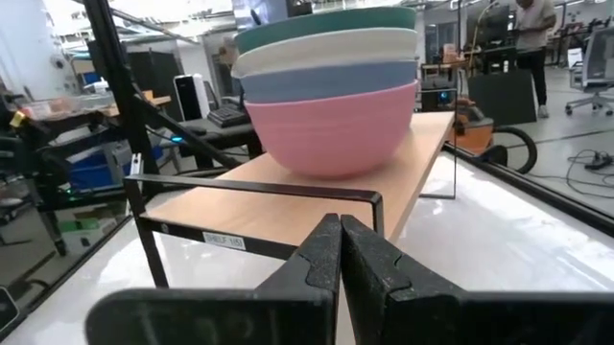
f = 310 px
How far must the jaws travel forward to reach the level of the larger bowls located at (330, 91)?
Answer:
Around 0.129 m.
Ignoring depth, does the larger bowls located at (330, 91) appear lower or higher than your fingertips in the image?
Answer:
Higher.
